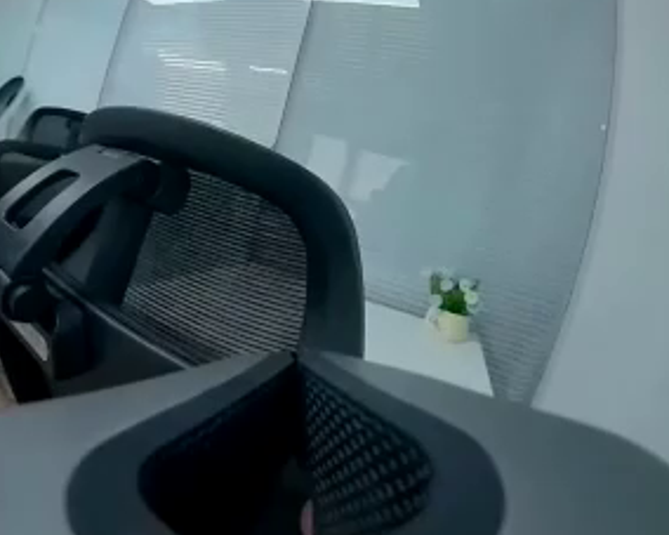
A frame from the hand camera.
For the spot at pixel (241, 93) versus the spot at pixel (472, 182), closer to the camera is the spot at pixel (472, 182).
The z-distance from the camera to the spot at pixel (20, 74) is 165 cm.
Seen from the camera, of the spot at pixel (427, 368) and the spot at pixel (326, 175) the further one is the spot at pixel (326, 175).
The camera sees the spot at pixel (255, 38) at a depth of 114 cm.
